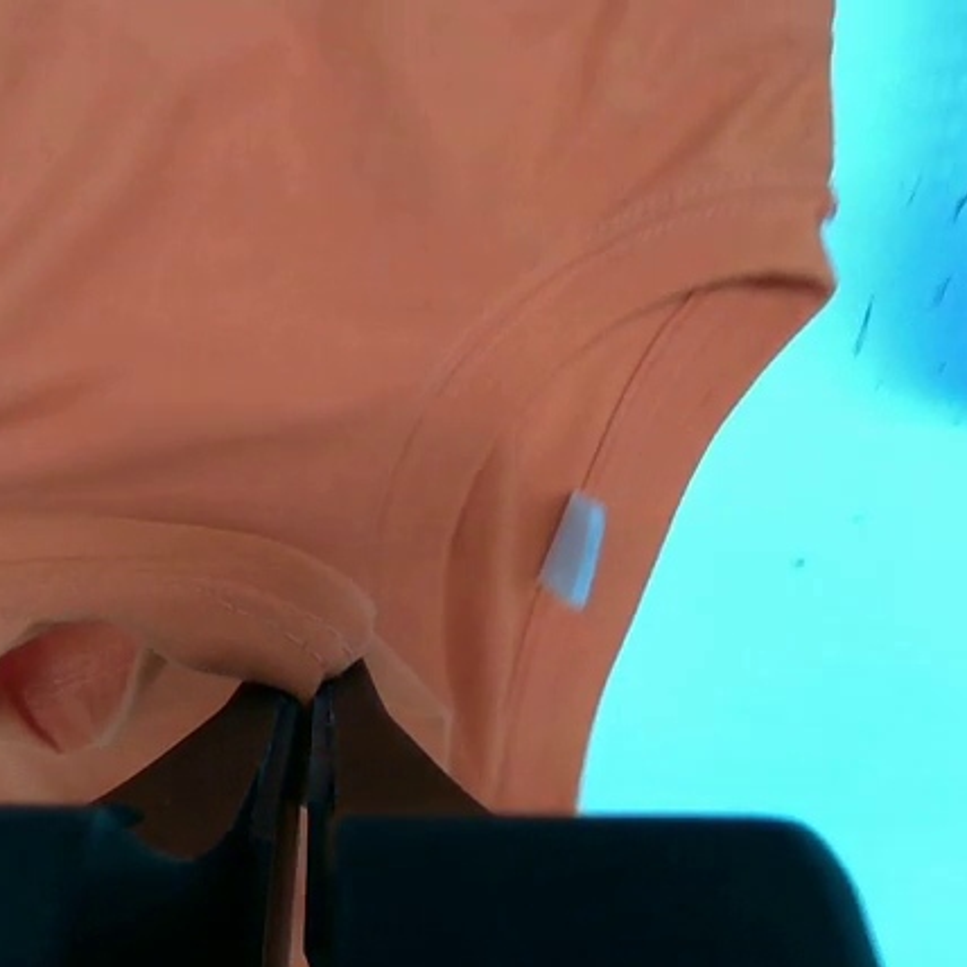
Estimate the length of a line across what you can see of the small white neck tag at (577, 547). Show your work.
Real size ≈ 2.4 cm
Edges: (560, 599), (593, 499)
Size in the image = √((593 - 560)² + (599 - 499)²) = 105 px
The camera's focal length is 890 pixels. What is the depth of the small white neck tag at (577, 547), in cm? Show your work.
Distance from the camera = focal length · real size / size in the image = 890 · 2.4 / 105 = 20.3 cm
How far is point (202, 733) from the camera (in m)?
0.10
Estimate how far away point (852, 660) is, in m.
0.27
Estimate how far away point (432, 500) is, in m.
0.20
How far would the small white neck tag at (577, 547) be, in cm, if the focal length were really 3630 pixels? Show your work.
Distance from the camera = focal length · real size / size in the image = 3630 · 2.4 / 105 = 83.0 cm
